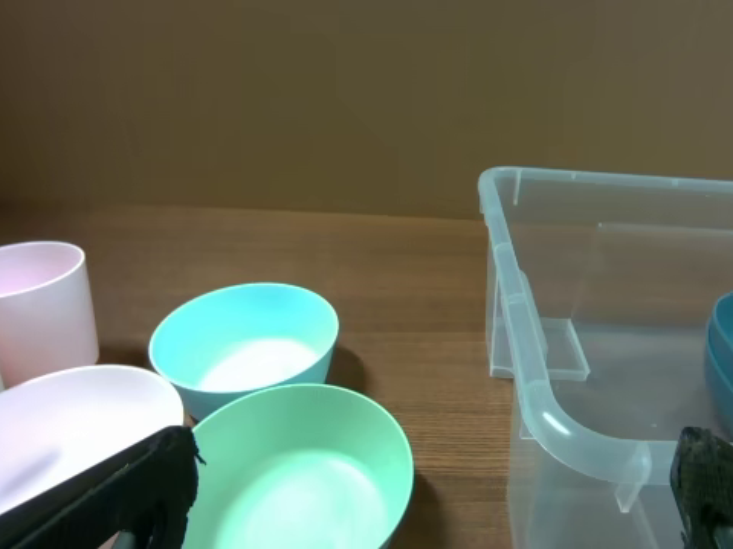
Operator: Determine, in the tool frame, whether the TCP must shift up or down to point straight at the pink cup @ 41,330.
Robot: down
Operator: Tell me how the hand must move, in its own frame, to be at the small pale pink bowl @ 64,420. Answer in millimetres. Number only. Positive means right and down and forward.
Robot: -217, 129, 148
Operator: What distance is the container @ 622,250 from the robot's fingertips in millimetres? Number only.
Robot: 338
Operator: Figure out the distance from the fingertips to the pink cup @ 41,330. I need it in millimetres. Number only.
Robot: 321
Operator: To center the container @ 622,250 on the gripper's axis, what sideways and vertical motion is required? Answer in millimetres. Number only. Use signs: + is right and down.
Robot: 147, 84
